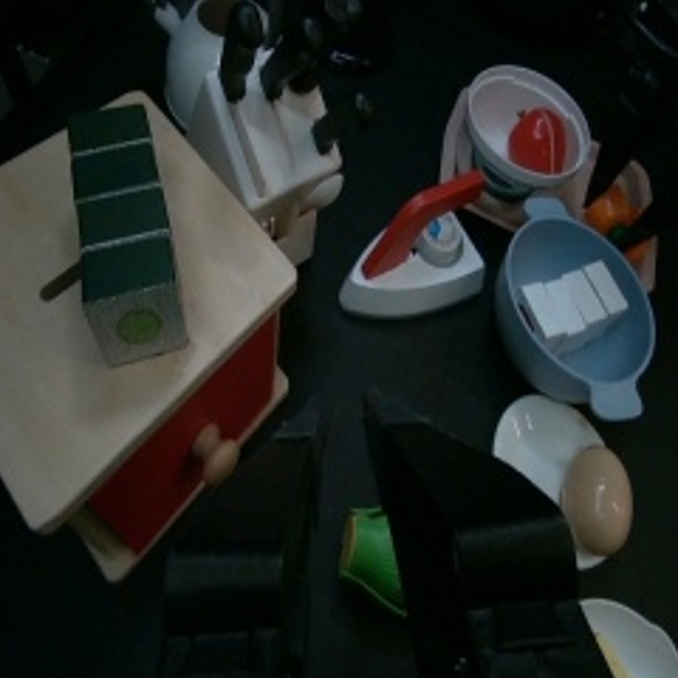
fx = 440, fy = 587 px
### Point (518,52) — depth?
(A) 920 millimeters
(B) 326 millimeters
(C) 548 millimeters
C

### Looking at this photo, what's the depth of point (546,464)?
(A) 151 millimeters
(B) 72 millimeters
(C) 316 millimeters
C

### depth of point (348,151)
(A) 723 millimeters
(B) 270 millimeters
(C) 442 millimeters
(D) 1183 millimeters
C

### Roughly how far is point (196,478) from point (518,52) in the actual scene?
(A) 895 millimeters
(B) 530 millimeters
B

